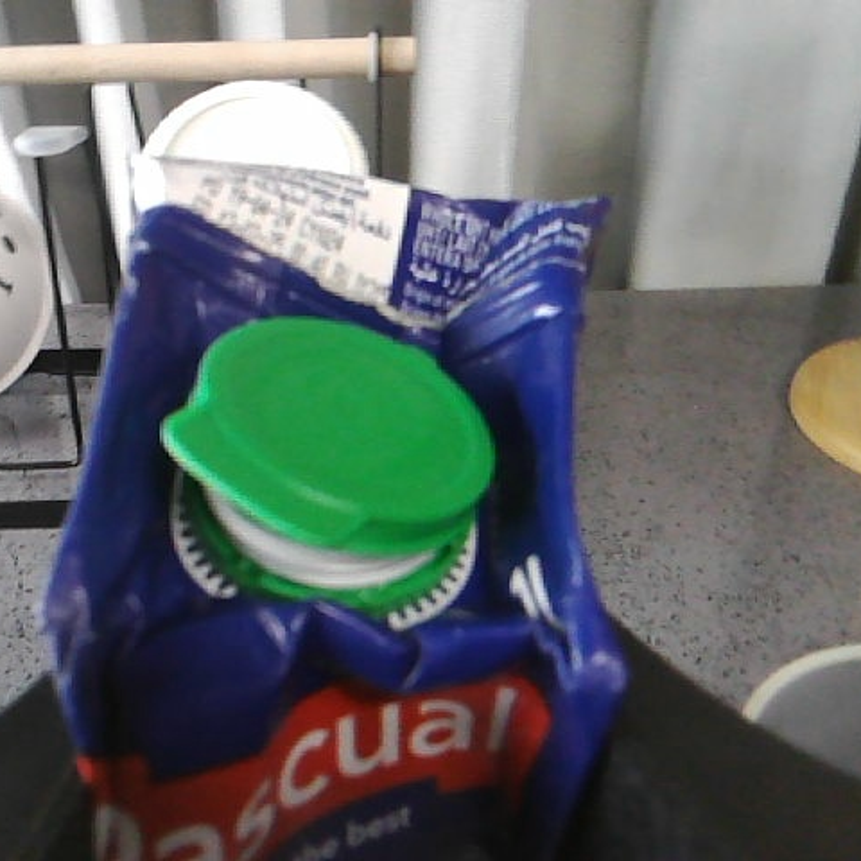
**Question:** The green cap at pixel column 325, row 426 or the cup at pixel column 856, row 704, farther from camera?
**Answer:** The cup.

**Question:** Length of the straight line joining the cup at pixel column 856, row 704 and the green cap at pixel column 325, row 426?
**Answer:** 15.1cm.

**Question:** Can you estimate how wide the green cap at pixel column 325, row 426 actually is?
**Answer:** 2.7cm.

